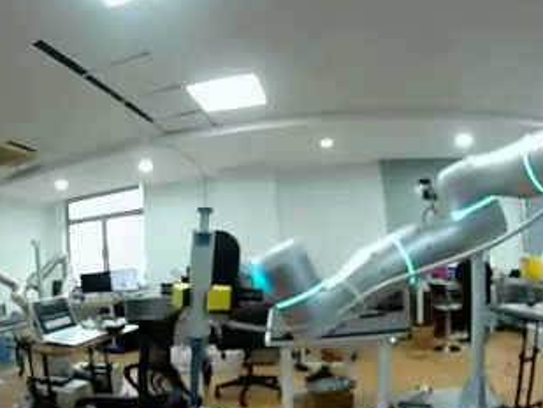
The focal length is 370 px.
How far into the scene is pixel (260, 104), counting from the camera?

It's roughly 3.52 m from the lens.

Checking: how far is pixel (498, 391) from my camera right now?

2.37 m.

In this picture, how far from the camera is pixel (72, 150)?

Approximately 3.96 m.

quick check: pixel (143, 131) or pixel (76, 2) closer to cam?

Looks like pixel (76, 2).

